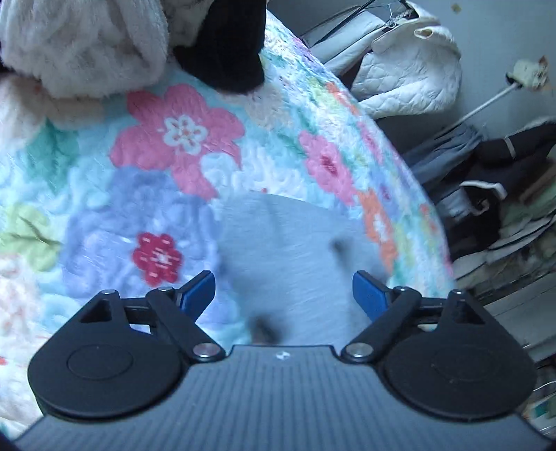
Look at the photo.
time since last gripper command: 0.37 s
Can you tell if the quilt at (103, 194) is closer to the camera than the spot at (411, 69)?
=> yes
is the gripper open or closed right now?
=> it's open
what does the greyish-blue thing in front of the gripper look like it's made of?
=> it looks like soft fabric.
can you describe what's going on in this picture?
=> a black gripper is reaching over a bed-like surface with a colourful floral cover, and a crumpled grey-blue cloth lies just in front of it. there's a fluffy greyish item and something black at the top left, and a blurry, cluttered area with pale and dark items off to the right.
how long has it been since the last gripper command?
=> 0.37 s
